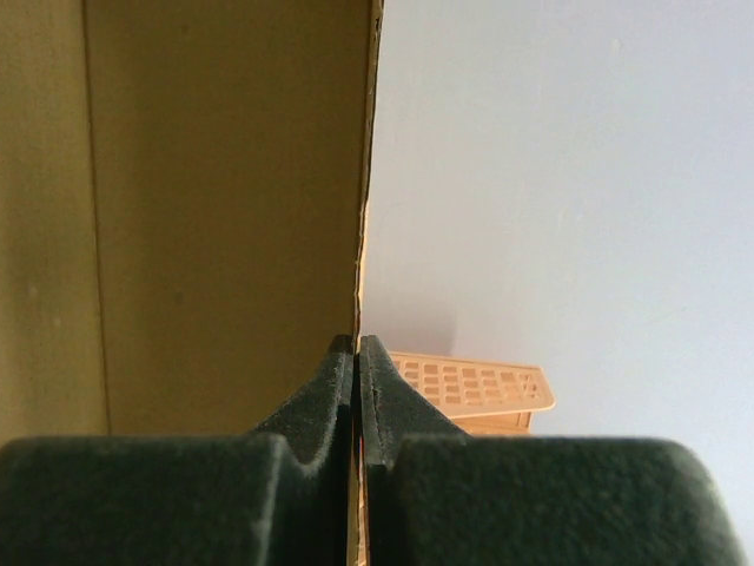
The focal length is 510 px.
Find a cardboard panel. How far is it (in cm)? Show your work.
Pixel: (229, 201)
Opposite edges: (97, 216), (361, 216)
Apparent size = 361 − 97 = 264 px
Actual size ≈ 8.9 cm
Depth = focal length × actual size ÷ apparent size = 510 × 8.9 ÷ 264 = 17.2 cm
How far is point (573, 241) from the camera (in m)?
0.60
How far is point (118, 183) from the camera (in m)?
0.17
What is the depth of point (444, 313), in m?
0.64
